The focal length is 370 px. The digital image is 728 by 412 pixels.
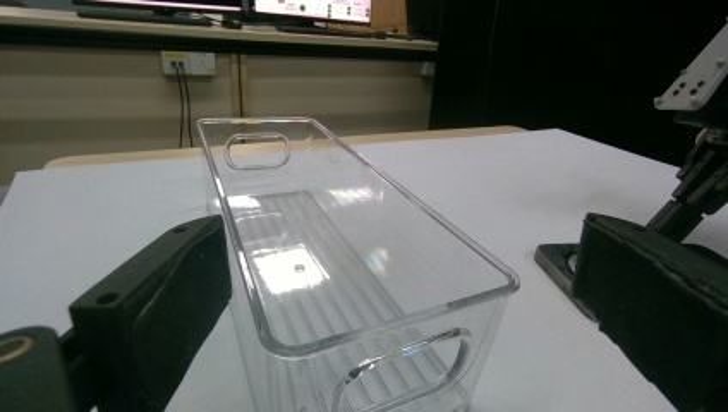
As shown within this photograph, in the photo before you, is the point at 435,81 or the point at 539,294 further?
the point at 435,81

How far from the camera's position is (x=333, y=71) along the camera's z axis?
166.2 cm

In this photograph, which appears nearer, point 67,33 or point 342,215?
point 342,215

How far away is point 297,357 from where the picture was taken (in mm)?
106

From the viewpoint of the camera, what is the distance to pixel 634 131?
1172mm

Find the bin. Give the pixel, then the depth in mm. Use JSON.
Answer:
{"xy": [344, 249], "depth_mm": 284}

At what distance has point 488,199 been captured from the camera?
392 mm

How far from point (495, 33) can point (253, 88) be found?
98.4 centimetres

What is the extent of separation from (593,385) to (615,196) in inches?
12.31

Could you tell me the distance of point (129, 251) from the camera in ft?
0.86

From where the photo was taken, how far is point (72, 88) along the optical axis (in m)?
1.18

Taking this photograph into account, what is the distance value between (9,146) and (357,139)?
1.22 m

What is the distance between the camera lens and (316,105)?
5.531 feet

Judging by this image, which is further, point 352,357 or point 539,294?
point 539,294

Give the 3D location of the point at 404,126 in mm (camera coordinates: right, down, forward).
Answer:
(214, -431, 2006)

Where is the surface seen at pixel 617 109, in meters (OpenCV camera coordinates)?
(0.828, -0.319, 1.211)

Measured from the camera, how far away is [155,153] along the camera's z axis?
18.70 inches

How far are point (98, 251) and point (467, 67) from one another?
1.51 metres
